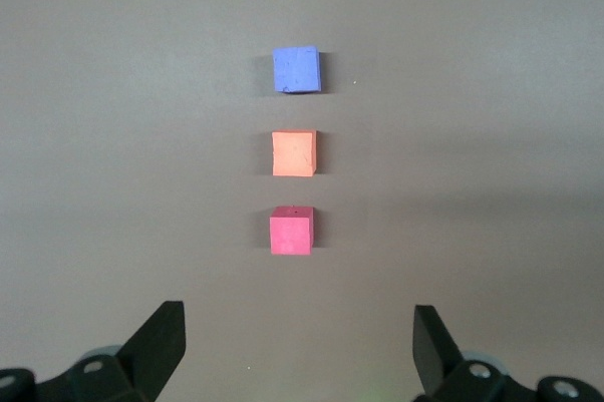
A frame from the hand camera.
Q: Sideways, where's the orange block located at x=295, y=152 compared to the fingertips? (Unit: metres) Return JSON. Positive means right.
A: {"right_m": -0.031}
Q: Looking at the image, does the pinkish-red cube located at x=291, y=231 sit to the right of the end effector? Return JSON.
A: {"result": false}
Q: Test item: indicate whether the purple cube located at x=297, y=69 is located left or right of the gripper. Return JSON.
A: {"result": "left"}
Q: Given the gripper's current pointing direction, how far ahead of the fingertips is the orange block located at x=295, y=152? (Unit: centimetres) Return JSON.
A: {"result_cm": 39.8}
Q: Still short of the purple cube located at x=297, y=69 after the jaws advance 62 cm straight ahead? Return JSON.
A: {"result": false}
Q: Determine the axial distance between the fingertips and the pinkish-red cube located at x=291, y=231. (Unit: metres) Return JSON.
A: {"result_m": 0.414}
